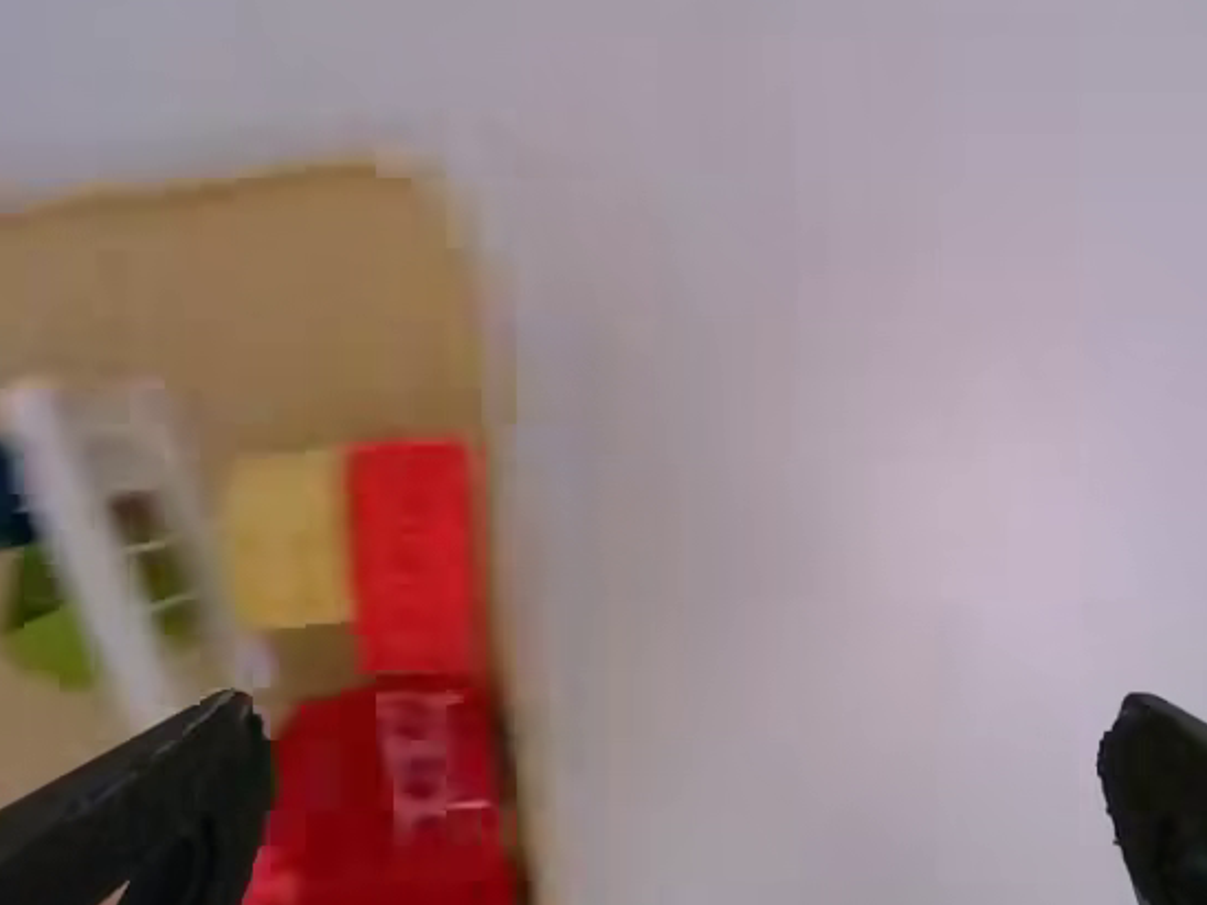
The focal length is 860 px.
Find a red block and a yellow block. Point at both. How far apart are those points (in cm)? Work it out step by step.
Red block: pixel (414, 556), depth ≈ 23.3 cm
Yellow block: pixel (289, 539), depth ≈ 22.9 cm
Offset across the image ≈ 3.3 cm
Depth offset = 23.3 - 22.9 = 0.4 cm
Straight-line distance = √(offset across the image² + depth offset²) = √(3.3² + 0.4²) = 3.3 cm
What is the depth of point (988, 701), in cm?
24.6
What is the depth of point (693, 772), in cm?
24.8
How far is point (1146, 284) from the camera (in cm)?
24.1
